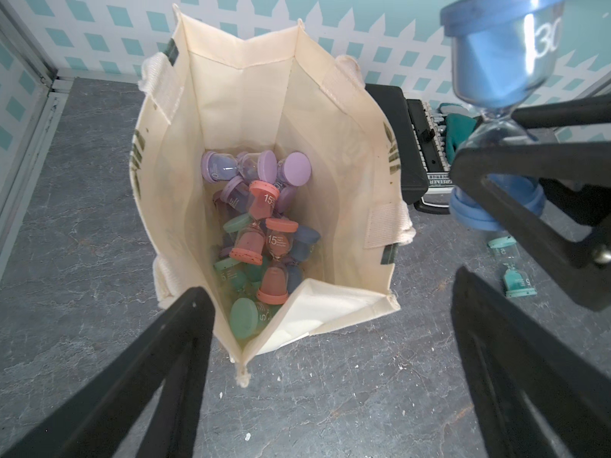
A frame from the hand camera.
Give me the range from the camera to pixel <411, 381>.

0.435 metres

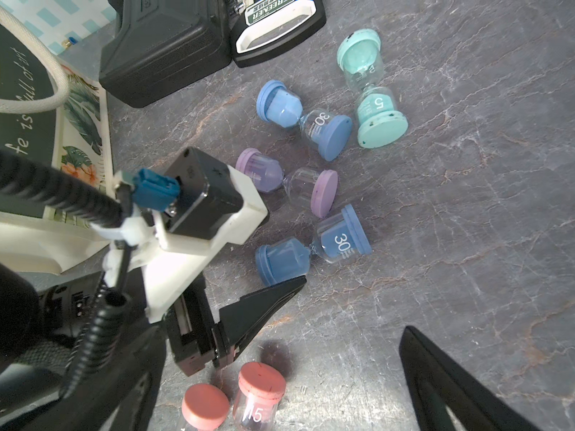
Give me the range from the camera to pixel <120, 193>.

0.094 metres

